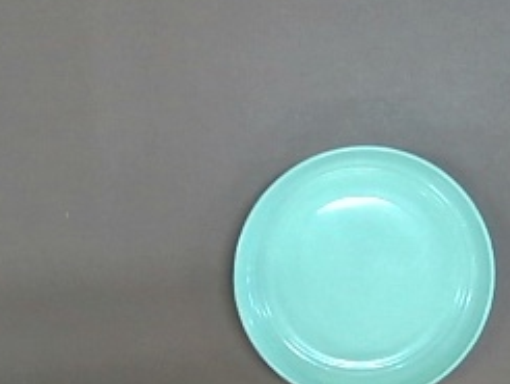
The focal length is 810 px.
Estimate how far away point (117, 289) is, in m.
0.634
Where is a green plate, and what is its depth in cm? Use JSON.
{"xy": [365, 250], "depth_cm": 62.7}
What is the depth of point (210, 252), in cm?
63.1
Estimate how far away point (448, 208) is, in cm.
61.7
